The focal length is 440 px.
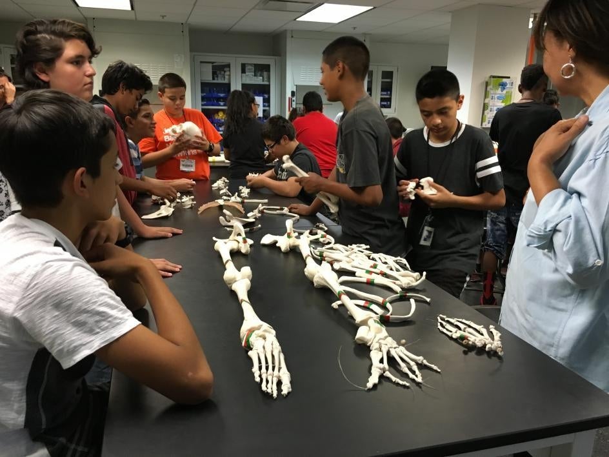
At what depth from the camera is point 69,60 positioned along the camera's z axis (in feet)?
5.58

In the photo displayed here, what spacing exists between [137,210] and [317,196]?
106cm

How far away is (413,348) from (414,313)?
199mm

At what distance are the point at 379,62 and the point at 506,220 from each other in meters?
5.84

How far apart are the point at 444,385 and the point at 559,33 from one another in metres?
0.95

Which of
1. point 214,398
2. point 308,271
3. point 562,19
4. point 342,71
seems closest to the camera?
point 214,398

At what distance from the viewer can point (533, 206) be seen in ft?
4.22

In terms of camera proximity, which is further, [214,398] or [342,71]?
[342,71]

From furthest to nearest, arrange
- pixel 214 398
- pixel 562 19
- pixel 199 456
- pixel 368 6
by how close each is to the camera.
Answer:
pixel 368 6
pixel 562 19
pixel 214 398
pixel 199 456

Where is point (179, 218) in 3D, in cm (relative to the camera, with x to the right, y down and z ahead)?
(-68, -5, 238)

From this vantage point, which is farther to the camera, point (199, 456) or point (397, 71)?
point (397, 71)

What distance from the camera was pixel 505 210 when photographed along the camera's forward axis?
343 centimetres

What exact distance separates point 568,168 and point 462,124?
3.01 feet

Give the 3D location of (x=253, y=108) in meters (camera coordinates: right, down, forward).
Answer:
(-0.49, -1.16, 4.24)

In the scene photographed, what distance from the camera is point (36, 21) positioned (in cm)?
171

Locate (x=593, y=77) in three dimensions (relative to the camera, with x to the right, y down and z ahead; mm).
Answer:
(754, -393, 1142)

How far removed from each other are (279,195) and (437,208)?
1.29 metres

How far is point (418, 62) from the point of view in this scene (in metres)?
8.55

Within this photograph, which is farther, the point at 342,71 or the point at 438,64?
the point at 438,64

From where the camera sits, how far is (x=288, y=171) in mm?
3203

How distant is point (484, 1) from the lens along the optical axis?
523 cm

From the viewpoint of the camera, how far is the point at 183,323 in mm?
895

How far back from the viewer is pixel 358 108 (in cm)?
202
